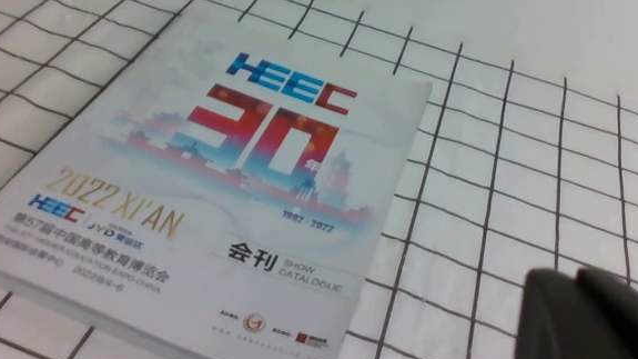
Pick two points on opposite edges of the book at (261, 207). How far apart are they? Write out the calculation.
True size ~ 21.6 cm
Opposite edges: (57, 136), (376, 247)
Size in pixels = sqrt((376 - 57)**2 + (247 - 136)**2) = 338 px
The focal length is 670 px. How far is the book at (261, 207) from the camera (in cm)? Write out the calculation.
Depth = focal length * true size / size in pixels = 670 * 21.6 / 338 = 42.8 cm
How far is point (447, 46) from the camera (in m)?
0.625
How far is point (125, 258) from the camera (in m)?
0.376
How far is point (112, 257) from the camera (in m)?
0.375
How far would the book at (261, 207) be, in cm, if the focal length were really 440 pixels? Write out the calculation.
Depth = focal length * true size / size in pixels = 440 * 21.6 / 338 = 28.1 cm
